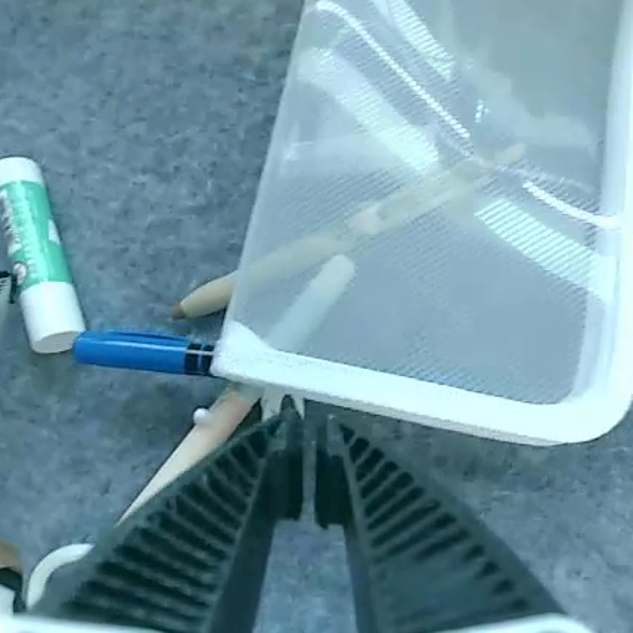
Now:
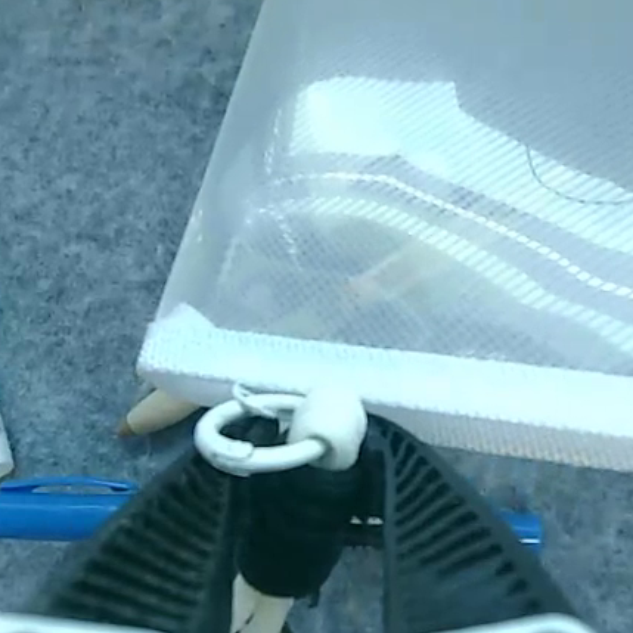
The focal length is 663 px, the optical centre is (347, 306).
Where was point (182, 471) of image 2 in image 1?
on the gripper
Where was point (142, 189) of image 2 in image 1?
[196, 138]
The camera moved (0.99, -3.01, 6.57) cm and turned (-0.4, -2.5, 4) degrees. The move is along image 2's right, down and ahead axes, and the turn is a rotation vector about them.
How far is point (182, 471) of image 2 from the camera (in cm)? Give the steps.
Match in image 1: it moves with the camera, so can't triangulate
Depth ≈ 10.2 cm
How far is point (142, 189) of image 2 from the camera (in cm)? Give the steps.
Match in image 1: (196, 138)
Lens distortion: small
With the camera's turn undone = (196, 138) rotated by (0.4, 2.5, -4) degrees = (215, 145)
Disparity in x = 215 − 142 = 73 px
Pixels from centre = 215 − 347 = -132 px
Depth = (focal length × move right − pixels from centre × move ahead) / disparity = (663 × 0.99 − (-132) × 6.57) / 73 = (656.37 − (-867.24)) / 73 = 1523.61 / 73 = 20.9 cm
